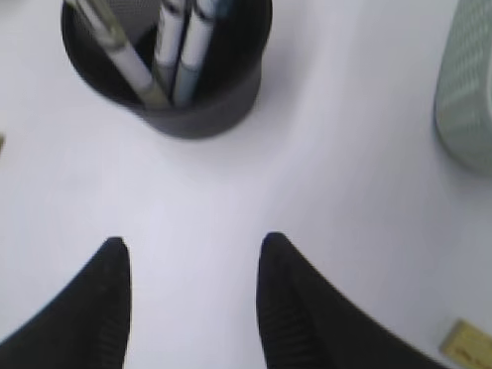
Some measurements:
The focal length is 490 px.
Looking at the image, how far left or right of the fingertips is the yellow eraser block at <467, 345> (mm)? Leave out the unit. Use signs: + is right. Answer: 136
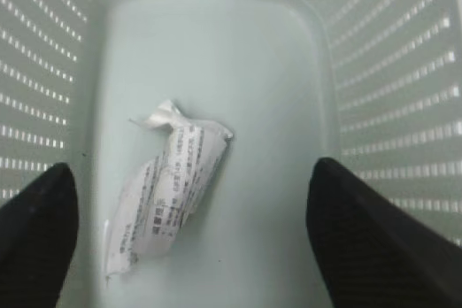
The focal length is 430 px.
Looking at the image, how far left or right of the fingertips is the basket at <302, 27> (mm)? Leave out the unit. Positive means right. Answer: 55
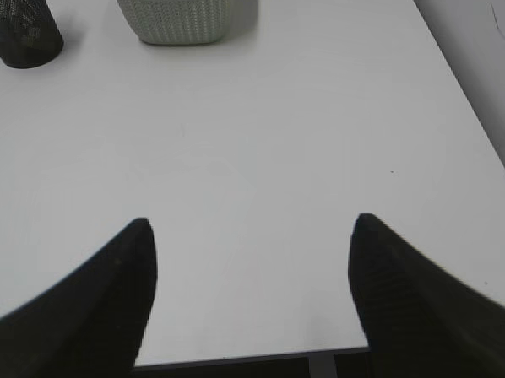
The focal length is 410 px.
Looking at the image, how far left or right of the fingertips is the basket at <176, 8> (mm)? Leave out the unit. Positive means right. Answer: -81
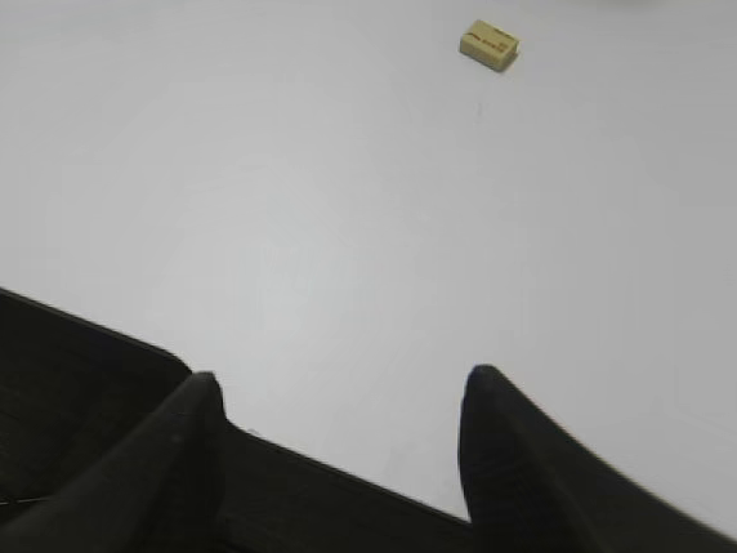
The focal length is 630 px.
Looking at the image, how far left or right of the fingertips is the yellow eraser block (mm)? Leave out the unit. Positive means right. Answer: 93
